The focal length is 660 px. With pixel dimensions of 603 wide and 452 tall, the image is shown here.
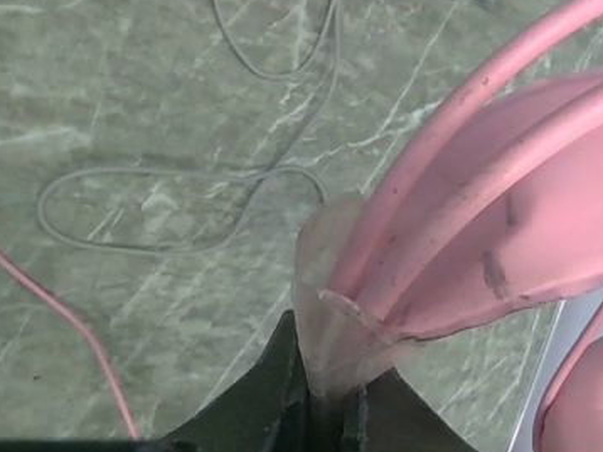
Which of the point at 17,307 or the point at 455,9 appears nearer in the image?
the point at 17,307

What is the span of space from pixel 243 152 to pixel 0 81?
16.6 centimetres

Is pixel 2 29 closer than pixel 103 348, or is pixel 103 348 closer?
pixel 2 29

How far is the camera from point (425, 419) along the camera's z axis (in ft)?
0.279

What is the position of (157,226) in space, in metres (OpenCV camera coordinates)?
(-0.098, 0.001, 0.466)

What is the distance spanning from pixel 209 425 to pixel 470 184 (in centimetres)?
4.8

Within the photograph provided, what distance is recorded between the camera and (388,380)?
0.101 metres

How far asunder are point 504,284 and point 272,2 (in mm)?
427

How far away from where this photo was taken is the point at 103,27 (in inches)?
16.35

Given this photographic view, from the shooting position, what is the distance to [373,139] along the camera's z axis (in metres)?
0.568

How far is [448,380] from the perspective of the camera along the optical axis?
71.6 cm

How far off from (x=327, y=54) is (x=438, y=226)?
0.448 metres

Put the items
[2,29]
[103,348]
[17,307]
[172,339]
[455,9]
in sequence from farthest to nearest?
[455,9]
[172,339]
[103,348]
[17,307]
[2,29]

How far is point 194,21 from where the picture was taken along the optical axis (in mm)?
449

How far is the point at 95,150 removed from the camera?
428 mm

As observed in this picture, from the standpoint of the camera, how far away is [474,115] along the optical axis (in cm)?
10.3

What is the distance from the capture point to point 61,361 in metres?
0.445

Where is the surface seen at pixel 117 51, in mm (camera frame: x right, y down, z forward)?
(-112, -107, 423)

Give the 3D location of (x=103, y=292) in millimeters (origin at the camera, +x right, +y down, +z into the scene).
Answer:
(-131, 45, 452)

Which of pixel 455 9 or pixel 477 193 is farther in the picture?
pixel 455 9

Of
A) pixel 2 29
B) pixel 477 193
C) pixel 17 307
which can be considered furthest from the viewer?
pixel 17 307

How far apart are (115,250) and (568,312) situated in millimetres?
656

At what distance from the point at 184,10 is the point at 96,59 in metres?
0.067
